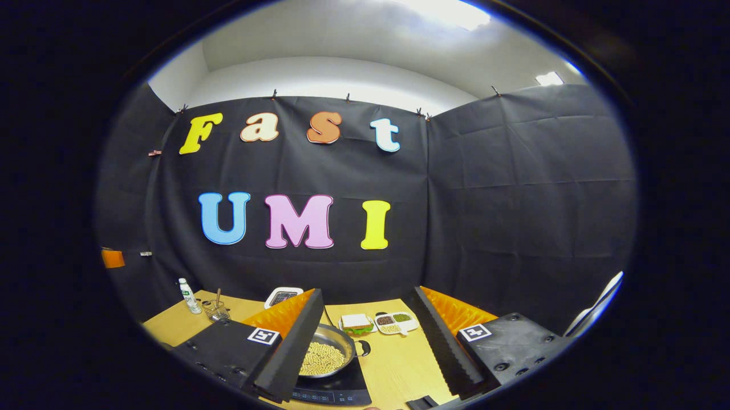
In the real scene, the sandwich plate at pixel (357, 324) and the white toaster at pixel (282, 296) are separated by 30.8 cm, point to point.
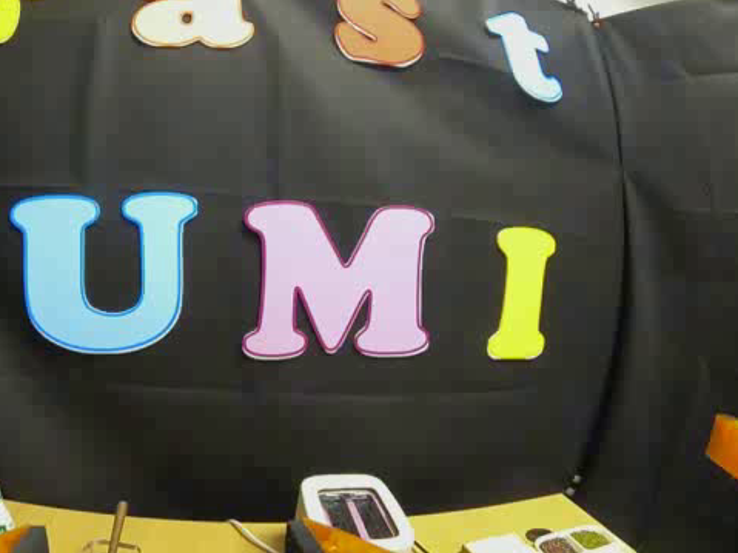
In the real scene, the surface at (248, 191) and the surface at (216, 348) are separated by 32.0 cm, point to point.
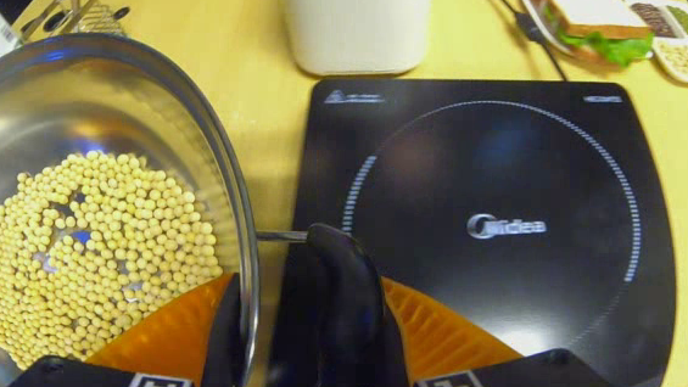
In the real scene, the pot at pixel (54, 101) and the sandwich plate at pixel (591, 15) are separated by 47.3 cm, point to point.
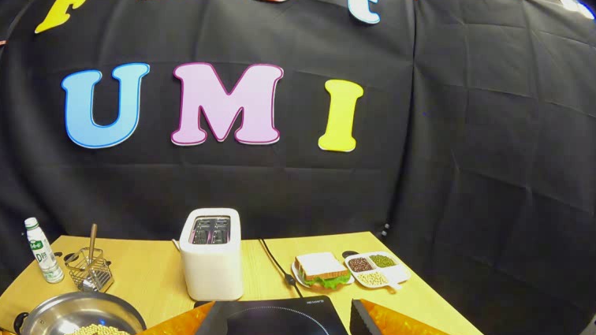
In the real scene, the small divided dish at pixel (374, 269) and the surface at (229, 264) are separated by 37.9 cm, point to point.
